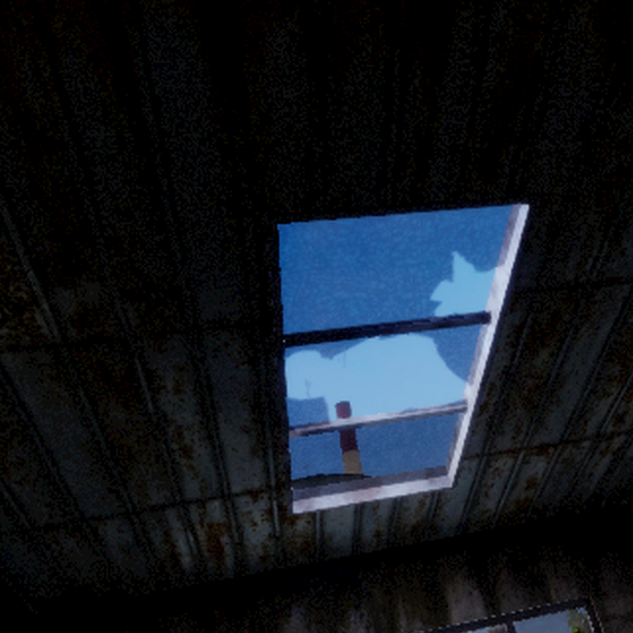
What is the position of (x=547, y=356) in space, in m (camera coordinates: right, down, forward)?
(2.28, 0.37, 6.06)

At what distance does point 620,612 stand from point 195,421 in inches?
246

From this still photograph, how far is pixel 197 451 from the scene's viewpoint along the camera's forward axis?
21.1 feet

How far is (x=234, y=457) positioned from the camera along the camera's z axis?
21.7ft

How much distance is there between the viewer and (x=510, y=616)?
852cm

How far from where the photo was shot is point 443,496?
26.4 feet

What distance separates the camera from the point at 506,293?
205 inches

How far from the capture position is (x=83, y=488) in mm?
6633

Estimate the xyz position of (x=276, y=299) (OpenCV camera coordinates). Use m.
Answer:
(-0.28, -0.16, 4.89)

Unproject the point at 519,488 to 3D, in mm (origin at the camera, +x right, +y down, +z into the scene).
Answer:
(2642, 2136, 8222)

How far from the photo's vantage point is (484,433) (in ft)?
23.0

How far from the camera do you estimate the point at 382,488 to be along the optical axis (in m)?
7.76

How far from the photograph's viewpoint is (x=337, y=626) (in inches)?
334
